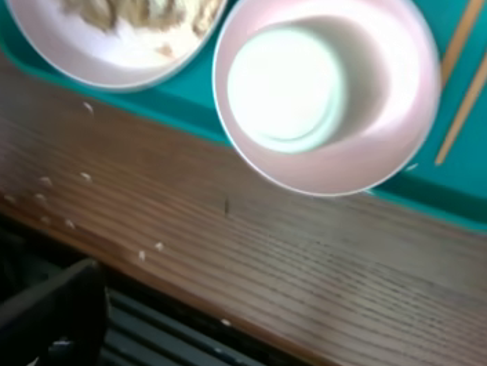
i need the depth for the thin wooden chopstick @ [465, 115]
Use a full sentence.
The depth at the thin wooden chopstick @ [465, 115] is 0.258m.
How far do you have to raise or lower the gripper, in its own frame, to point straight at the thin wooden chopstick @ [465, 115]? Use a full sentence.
The up/down move of the end effector in its own frame that lines it up with the thin wooden chopstick @ [465, 115] is 0.032m down.
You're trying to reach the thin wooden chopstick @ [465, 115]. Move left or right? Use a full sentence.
Relative to the end effector, the thin wooden chopstick @ [465, 115] falls on the right.
